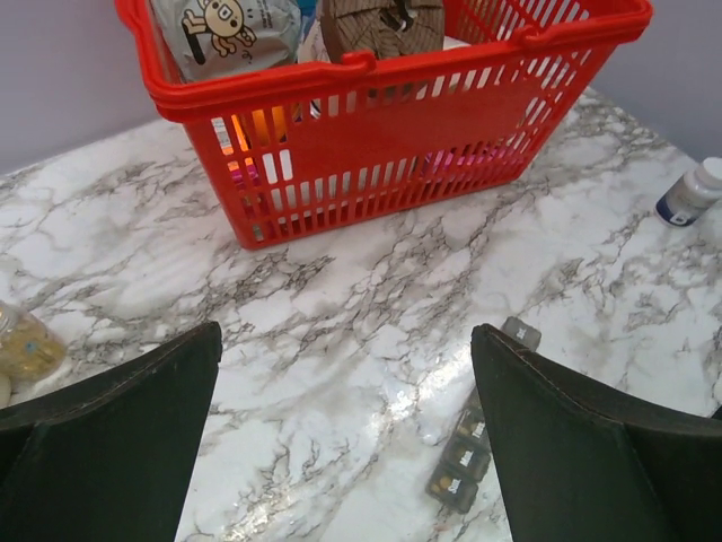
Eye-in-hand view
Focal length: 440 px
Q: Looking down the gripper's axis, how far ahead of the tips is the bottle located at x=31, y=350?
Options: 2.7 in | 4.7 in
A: 4.7 in
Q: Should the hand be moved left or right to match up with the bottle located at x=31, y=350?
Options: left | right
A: left
